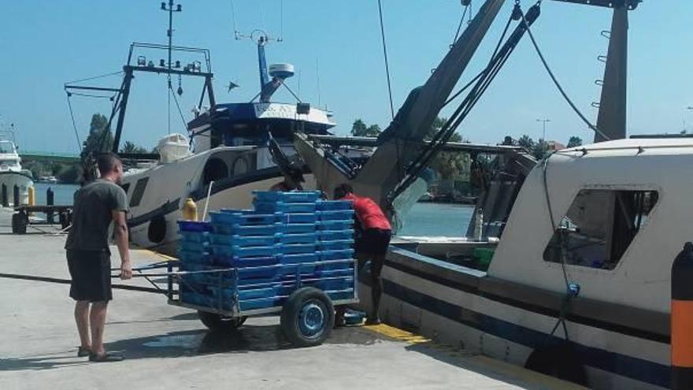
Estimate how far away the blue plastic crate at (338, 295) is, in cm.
833.6
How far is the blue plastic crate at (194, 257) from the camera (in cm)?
788.7
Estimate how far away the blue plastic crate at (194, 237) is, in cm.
788.7
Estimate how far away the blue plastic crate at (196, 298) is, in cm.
790.6
